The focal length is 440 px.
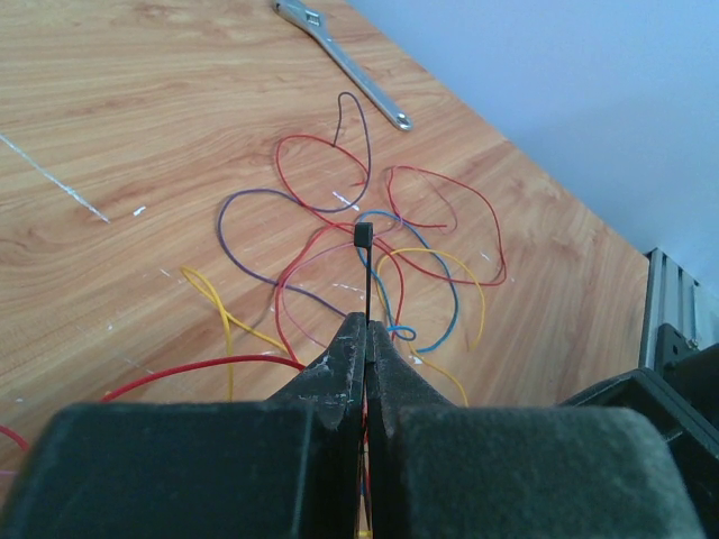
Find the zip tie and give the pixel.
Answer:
[369,277]

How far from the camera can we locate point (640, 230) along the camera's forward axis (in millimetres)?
664

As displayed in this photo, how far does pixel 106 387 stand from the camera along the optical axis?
0.193m

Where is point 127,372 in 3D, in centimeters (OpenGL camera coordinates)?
(-11.0, -4.5, -20.1)

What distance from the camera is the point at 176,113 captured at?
0.327 meters

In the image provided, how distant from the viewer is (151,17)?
39.2 cm

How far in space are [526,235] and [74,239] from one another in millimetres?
412

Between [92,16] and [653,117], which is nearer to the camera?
[92,16]

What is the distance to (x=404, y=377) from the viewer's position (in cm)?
9.3

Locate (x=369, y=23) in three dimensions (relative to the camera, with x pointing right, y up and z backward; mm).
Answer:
(4, 380, -660)

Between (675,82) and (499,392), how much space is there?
1.728 ft

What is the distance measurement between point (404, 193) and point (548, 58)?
0.394 metres

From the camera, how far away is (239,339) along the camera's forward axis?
9.38 inches

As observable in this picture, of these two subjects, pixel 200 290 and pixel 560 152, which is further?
pixel 560 152

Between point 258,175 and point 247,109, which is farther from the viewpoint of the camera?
point 247,109

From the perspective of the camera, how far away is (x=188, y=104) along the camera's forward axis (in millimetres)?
340

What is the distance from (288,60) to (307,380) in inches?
17.90

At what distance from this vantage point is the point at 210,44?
41.2 cm
